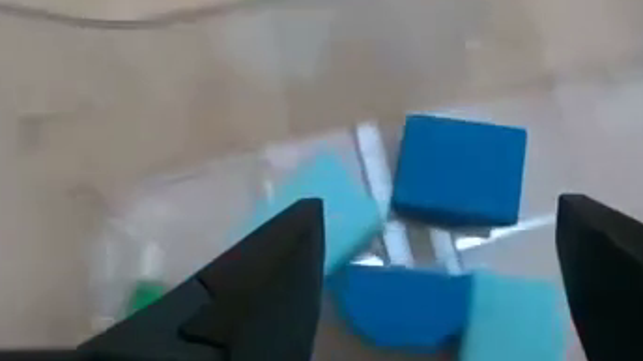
How far must I translate sideways so my jaws align with the light blue block at <320, 180>? Answer in inches. No need to be exact. Number only. Count left as positive.
1

Is the small blue block at <460, 165> beyond where the jaws end up after a 5 inches advance along their pointing direction?
No.

Relative to my gripper, is the small blue block at <460, 165> on the left or the right?
right

Please tell me the depth of the light blue block at <320, 180> as seen from the camera. Answer in inches. No need to be exact. Number only.
7

